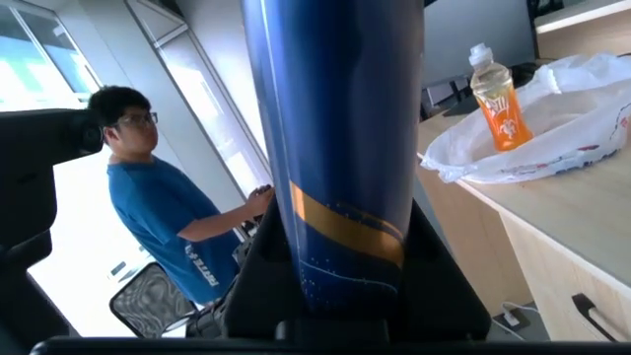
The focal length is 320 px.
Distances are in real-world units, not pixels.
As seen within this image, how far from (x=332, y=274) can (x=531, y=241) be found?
1.578ft

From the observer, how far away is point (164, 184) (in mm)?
1320

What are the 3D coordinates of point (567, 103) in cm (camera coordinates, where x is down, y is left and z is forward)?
(-13.9, -46.0, 58.9)

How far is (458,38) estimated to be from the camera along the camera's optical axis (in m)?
1.085

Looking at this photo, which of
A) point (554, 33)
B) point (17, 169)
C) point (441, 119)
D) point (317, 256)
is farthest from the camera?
point (441, 119)

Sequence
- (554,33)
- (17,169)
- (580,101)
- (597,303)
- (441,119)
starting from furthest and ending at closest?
(441,119), (554,33), (580,101), (597,303), (17,169)

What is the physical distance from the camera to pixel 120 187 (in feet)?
4.093

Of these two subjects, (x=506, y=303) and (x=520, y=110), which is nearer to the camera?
(x=520, y=110)

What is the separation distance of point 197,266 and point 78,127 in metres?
1.307

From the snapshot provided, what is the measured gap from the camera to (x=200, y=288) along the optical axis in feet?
4.676

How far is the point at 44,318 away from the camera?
0.199 meters

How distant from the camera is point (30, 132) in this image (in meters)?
0.178

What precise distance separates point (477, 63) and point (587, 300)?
1.347ft

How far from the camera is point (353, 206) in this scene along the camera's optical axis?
0.187ft

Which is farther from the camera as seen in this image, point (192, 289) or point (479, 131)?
point (192, 289)

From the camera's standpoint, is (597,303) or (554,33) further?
(554,33)

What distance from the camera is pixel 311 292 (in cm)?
6.7

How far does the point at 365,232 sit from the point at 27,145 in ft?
0.678

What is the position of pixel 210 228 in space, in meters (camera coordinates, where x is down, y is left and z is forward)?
(0.206, 0.435, 1.344)

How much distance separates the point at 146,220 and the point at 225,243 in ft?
1.131

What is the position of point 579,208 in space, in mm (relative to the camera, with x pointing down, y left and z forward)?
(37, -333, 409)

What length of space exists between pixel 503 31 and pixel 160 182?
1.292 metres

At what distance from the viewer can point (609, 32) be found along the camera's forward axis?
28.80 inches
